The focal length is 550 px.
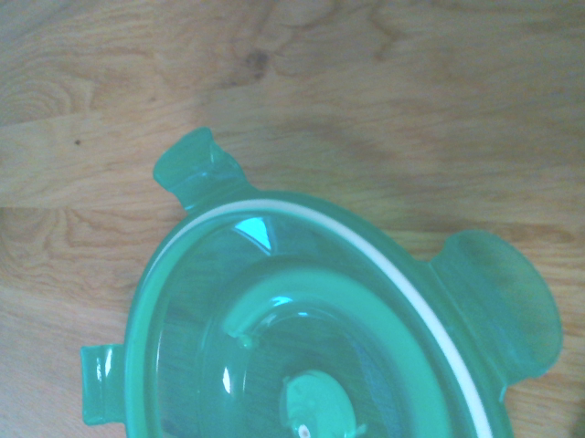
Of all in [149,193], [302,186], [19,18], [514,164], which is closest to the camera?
[514,164]

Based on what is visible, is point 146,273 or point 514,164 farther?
point 146,273

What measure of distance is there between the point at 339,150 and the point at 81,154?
164 mm

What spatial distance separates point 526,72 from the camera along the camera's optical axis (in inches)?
6.23

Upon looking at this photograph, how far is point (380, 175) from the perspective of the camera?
0.185 meters

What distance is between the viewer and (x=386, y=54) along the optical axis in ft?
0.601

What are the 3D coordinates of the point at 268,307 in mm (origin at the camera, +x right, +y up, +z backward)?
(-9, -35, -205)

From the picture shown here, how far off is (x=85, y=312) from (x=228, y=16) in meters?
0.172

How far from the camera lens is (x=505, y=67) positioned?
162mm

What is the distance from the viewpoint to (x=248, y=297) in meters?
0.208

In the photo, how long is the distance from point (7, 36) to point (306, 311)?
275mm

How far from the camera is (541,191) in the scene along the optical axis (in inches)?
6.16

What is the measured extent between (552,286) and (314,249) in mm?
71

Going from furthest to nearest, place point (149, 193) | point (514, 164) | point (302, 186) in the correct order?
point (149, 193) > point (302, 186) > point (514, 164)

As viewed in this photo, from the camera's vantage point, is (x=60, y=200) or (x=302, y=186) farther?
(x=60, y=200)

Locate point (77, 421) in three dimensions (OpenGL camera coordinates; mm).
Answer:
(-118, -113, -305)

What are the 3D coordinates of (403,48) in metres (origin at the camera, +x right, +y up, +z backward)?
(0.035, 0.053, -0.180)

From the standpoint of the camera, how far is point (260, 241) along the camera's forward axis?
0.196 m

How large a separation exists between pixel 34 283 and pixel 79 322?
0.050 meters

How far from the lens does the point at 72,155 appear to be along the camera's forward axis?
30.1 centimetres

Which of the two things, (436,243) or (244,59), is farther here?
(244,59)

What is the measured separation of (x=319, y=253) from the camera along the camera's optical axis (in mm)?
183

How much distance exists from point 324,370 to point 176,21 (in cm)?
16.2
